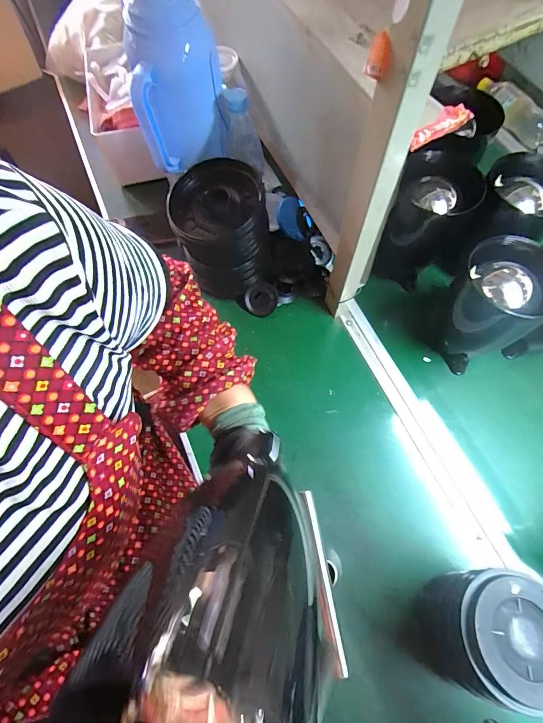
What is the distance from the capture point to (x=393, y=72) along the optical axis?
0.999 feet

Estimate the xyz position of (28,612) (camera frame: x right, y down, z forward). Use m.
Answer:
(-0.169, 0.174, 0.248)

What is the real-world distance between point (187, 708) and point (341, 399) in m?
0.452

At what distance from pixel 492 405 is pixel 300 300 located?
1.220 ft

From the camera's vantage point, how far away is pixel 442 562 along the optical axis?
0.495 metres

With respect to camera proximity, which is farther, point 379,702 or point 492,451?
point 492,451

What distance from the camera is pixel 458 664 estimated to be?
0.435 m

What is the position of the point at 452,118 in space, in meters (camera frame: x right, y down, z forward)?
(0.179, -0.240, 0.352)

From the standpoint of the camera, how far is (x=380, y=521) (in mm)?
519

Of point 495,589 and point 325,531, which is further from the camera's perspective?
point 325,531

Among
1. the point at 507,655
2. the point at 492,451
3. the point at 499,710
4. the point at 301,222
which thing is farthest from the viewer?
the point at 301,222

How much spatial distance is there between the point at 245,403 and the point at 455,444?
0.381m

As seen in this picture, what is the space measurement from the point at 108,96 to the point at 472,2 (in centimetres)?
68.2

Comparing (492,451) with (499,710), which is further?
(492,451)

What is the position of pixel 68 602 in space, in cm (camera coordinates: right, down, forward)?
(-16.4, 19.4, 28.7)

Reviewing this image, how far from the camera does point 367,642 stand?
1.549ft

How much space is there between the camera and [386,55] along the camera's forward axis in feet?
0.976

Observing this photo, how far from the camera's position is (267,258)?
0.651m

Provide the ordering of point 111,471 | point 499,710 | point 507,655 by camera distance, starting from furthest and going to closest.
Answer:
1. point 499,710
2. point 507,655
3. point 111,471

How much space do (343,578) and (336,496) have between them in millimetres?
106

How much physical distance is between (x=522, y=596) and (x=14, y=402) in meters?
0.515

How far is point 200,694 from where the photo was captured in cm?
19.6

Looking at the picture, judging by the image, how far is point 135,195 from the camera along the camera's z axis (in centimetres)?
77.5
